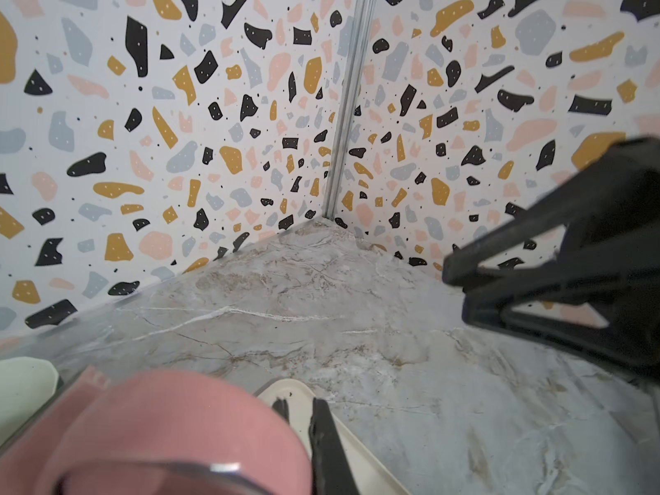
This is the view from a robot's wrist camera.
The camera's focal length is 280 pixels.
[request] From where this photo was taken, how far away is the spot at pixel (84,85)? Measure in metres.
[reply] 0.326
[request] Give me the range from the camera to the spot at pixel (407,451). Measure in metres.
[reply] 0.343
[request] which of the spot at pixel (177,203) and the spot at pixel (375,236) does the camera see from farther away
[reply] spot at pixel (375,236)
